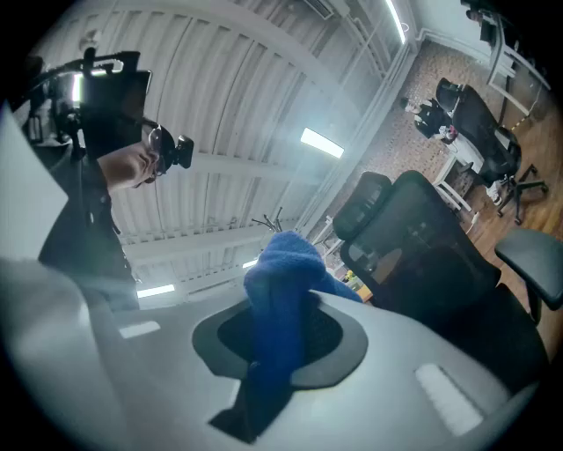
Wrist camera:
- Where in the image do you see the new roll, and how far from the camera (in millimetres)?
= not found
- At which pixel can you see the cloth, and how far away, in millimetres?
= column 279, row 290, 77mm
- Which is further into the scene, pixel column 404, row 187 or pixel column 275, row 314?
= pixel column 404, row 187
